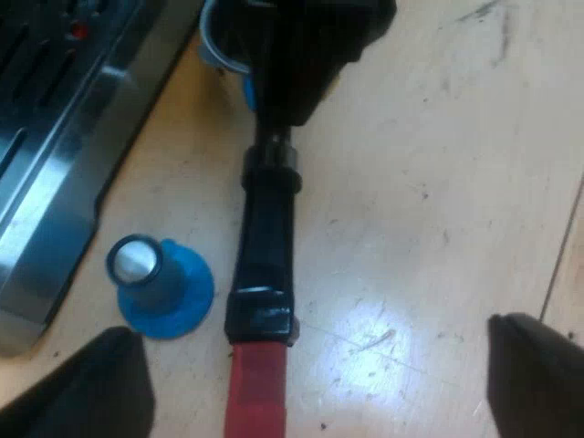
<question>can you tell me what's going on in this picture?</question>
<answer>a close-up from above of a worktop with a long dark tool, a small round-based item and the edge of a metal appliance, with blurry dark gripper tips at the bottom.</answer>
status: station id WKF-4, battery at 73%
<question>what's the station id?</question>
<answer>WKF-4</answer>
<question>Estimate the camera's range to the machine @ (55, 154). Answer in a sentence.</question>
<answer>The range from the camera to the machine @ (55, 154) is 27.2 centimeters.</answer>
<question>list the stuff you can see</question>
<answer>wooden table, metal machine with slotted tray, black and red handle, blue tamper, gripper fingers</answer>
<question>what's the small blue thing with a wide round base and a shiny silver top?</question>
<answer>it looks like a coffee tamper.</answer>
